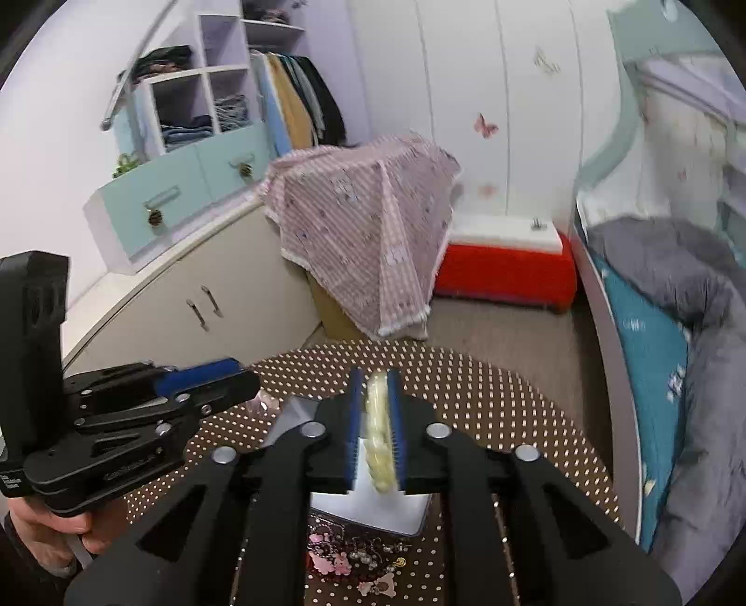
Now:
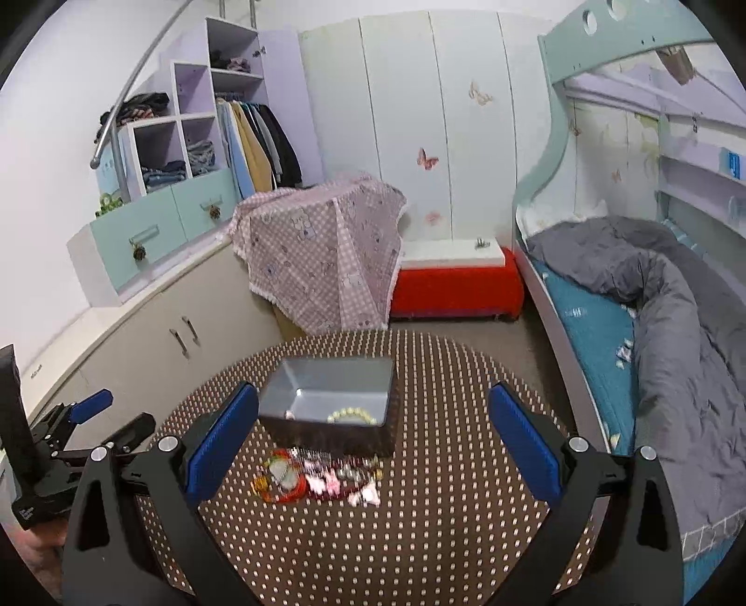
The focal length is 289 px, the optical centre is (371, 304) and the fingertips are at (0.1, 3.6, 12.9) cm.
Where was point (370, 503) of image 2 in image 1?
[384, 594]
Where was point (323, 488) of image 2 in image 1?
[330, 569]
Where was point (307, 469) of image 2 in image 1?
[313, 543]
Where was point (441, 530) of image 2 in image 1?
out of view
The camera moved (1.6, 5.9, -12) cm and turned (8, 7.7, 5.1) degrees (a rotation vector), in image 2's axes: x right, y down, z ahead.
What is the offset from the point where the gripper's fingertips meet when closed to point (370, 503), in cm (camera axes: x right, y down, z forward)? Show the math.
Match in image 1: (384, 594)
Lens distortion: too large to triangulate
Depth by eye: about 23.2 cm
Right of the camera: about -0.1 cm
Down from the camera: about 19.4 cm
Offset = (right, down, depth) - fingertips = (-0.1, 19.4, 23.2) - (0.1, 3.6, 12.9) = (-0.2, 15.8, 10.3) cm
Between the fingers? no
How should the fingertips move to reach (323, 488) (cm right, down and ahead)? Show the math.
Match in image 1: (330, 569)
Lens distortion: too large to triangulate
Depth by eye: about 24.3 cm
Right of the camera: about -4.8 cm
Down from the camera: about 18.4 cm
Offset = (right, down, depth) - fingertips = (-4.8, 18.4, 24.3) - (0.1, 3.6, 12.9) = (-4.9, 14.8, 11.4) cm
Between the fingers? no
